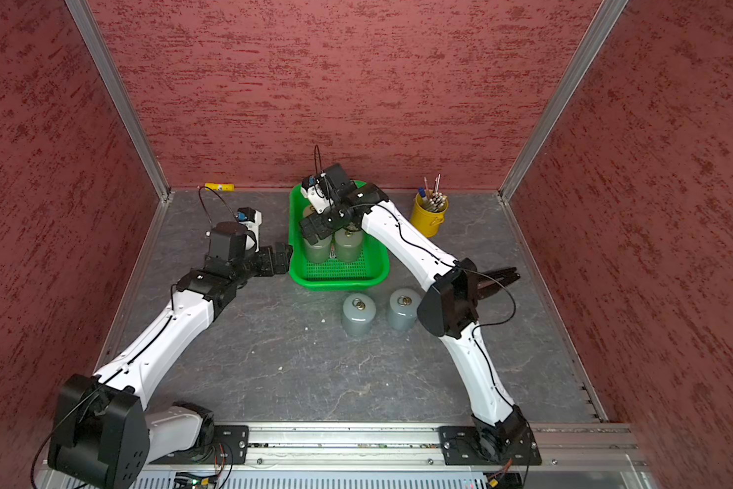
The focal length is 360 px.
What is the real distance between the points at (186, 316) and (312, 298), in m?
0.49
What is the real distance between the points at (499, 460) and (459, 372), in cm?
17.8
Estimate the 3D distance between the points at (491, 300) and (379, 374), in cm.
37.3
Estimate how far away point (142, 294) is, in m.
1.00
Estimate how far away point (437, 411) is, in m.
0.80
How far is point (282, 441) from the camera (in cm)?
76.8
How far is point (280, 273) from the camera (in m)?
0.76
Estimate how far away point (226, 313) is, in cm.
94.9
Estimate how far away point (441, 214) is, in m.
1.05
